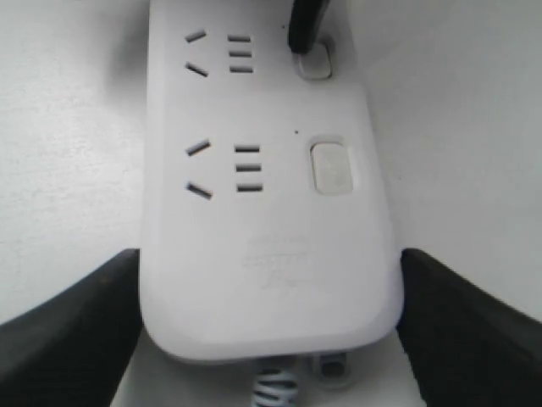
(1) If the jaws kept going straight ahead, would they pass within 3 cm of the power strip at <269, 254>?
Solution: yep
